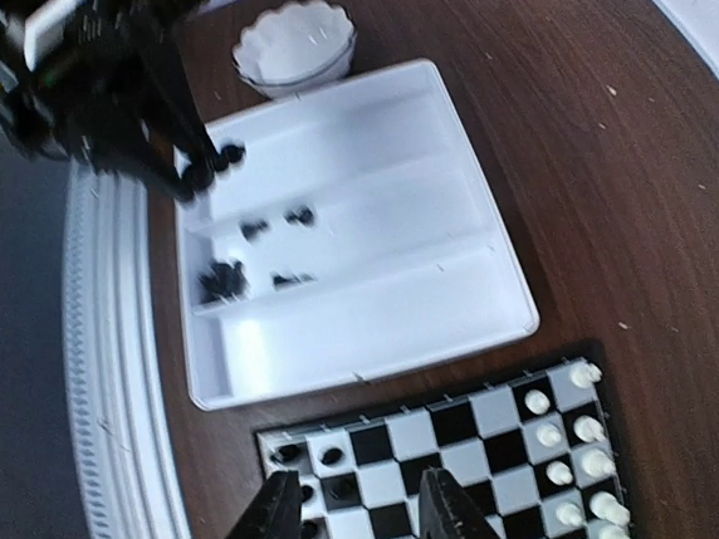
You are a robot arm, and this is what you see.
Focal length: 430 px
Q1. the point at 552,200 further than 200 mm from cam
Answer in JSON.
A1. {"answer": true}

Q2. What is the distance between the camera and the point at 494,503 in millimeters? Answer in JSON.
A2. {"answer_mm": 273}

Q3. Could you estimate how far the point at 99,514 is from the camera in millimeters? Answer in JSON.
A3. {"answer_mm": 330}

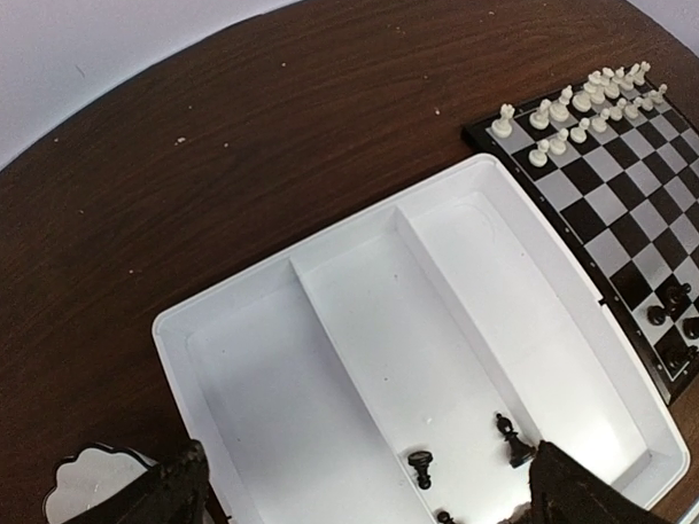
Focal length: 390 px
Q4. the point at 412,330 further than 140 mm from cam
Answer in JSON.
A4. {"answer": true}

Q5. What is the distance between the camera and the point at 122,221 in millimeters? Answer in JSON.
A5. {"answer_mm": 318}

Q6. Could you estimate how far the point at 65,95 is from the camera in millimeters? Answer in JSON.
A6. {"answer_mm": 399}

